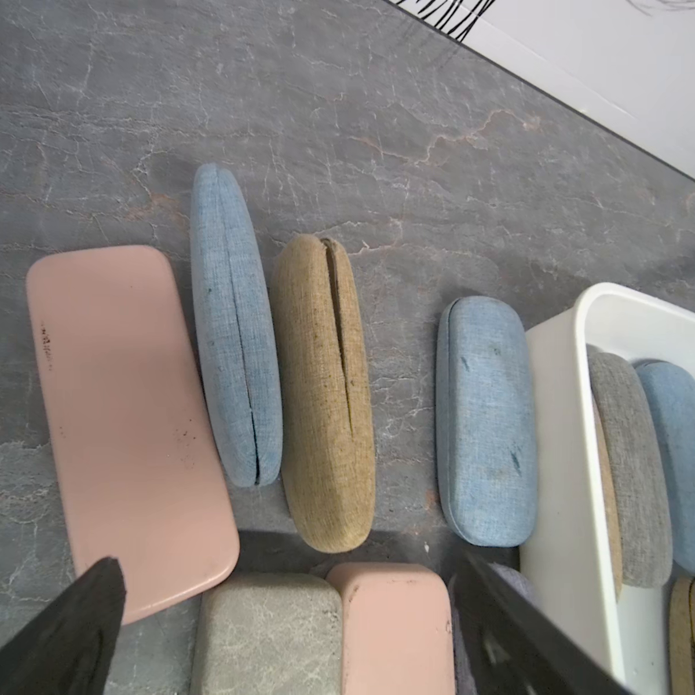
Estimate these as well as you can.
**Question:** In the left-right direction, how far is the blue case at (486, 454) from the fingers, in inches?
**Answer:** right 5.0

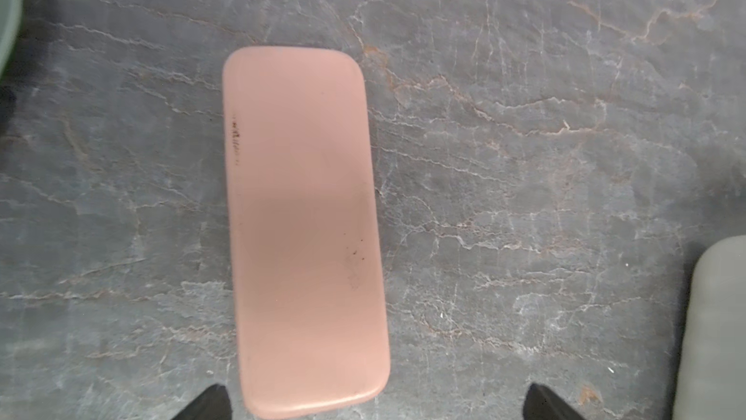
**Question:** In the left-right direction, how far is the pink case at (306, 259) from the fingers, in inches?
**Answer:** left 1.3

